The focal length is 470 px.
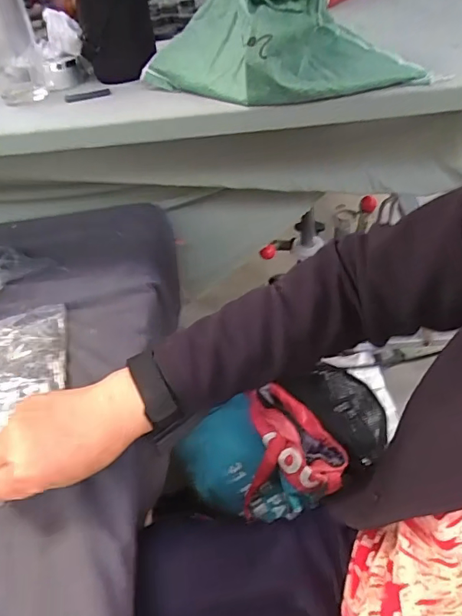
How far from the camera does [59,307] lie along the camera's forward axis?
1.821ft

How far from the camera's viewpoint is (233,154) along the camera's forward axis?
1.932 feet

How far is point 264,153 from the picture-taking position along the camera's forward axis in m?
0.594

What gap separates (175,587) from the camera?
361 millimetres

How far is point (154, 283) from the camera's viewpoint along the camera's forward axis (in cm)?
59.0

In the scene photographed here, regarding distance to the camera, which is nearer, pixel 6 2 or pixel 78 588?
pixel 78 588

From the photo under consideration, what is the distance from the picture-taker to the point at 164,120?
49.8 cm

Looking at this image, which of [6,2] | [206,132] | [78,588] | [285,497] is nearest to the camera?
[78,588]

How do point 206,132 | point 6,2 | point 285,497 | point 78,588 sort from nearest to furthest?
point 78,588 < point 206,132 < point 6,2 < point 285,497

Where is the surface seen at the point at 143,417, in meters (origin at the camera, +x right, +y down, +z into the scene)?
(-0.067, 0.084, 0.367)

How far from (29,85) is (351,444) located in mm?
709

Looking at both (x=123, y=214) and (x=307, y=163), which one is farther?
(x=123, y=214)

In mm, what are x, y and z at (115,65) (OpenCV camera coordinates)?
(-164, -348, 655)

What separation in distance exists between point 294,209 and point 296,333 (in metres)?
0.442

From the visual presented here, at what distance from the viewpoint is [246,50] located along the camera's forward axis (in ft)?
1.448

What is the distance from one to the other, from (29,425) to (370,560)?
275mm

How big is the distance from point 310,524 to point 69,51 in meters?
0.665

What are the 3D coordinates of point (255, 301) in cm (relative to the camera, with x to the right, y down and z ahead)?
(2.0, -0.6, 37.6)

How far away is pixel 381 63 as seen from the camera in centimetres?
47.4

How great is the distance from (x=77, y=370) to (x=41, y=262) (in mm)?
210

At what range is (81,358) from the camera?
49.8cm

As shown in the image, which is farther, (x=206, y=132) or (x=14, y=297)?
(x=14, y=297)

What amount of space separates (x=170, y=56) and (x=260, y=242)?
1.108 ft
